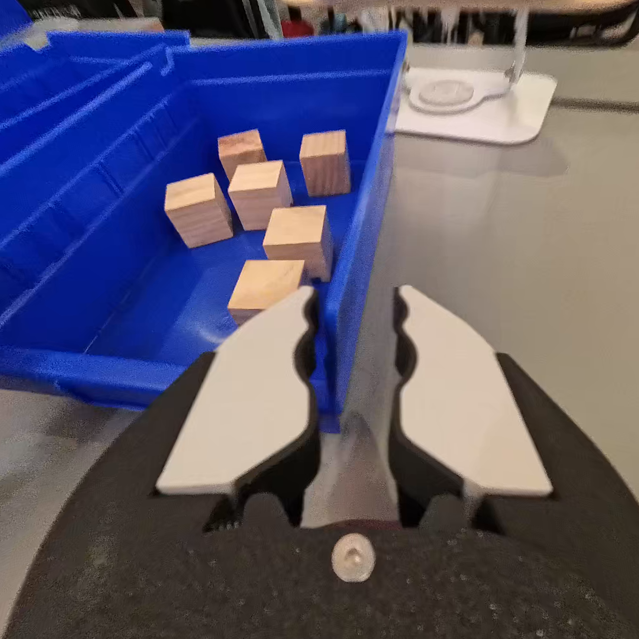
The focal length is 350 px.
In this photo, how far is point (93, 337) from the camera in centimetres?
26.4

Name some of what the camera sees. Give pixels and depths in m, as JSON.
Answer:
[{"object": "cubes", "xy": [298, 233], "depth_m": 0.233}]

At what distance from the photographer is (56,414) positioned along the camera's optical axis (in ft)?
0.769

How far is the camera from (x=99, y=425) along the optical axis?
0.734 ft

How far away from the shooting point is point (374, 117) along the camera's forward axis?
310mm

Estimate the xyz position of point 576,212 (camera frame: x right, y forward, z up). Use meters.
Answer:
(0.205, 0.255, 0.085)

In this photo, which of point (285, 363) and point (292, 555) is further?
point (285, 363)

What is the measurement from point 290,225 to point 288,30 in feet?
8.659

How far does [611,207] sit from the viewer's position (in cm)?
25.1

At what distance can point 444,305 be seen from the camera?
22.7 centimetres

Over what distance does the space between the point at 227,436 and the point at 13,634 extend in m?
0.036

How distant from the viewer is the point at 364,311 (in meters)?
0.237

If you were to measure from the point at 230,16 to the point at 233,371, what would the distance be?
158.1 centimetres

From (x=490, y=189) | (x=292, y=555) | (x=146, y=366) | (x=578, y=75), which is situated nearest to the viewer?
(x=292, y=555)

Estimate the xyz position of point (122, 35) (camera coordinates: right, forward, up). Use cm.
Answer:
(-20.2, 38.7, 29.6)

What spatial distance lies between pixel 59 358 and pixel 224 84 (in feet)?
0.901

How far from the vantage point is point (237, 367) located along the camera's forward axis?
91 millimetres

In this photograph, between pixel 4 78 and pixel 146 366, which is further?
pixel 4 78
